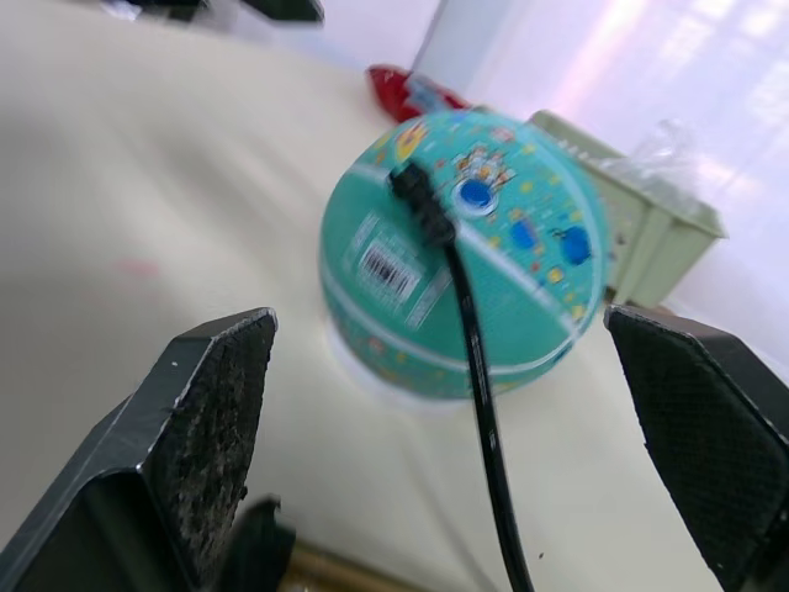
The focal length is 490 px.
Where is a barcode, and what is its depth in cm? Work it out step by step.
Location: (379, 262)
Endpoints: (365, 252), (412, 290)
Apparent size = sqrt((412 - 365)**2 + (290 - 252)**2) = 60 px
Physical size ~ 3.2 cm
Distance = focal length * physical size / apparent size = 490 * 3.2 / 60 = 26.1 cm
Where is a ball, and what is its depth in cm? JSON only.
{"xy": [527, 215], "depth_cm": 24.0}
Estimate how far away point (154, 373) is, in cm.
6.6
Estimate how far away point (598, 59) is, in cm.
80.5
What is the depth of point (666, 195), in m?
0.543
